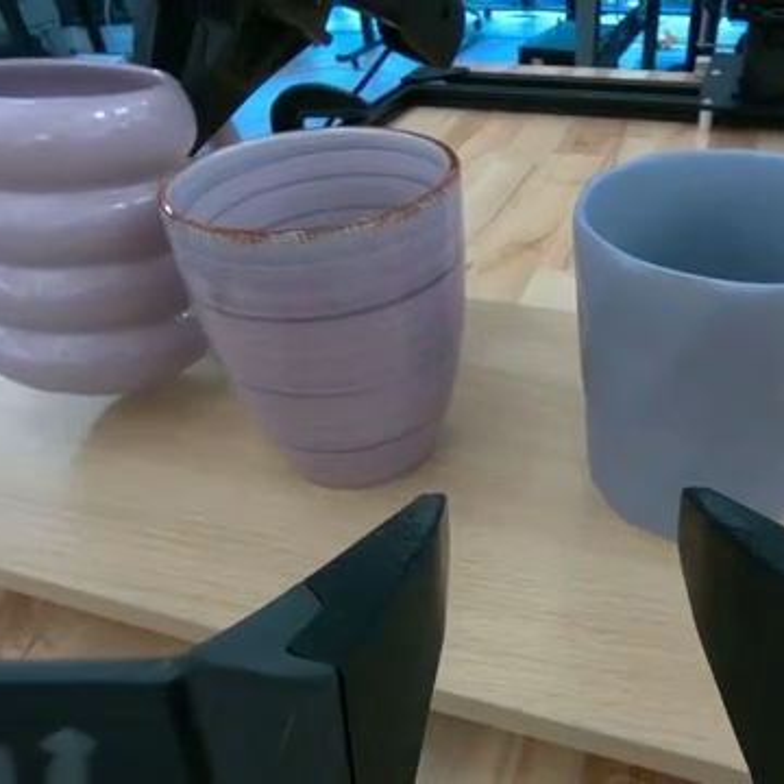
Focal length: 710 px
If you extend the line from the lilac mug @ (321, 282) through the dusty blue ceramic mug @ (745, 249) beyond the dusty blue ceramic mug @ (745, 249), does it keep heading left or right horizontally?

Right

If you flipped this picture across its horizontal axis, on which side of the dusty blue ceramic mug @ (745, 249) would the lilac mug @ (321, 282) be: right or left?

Left

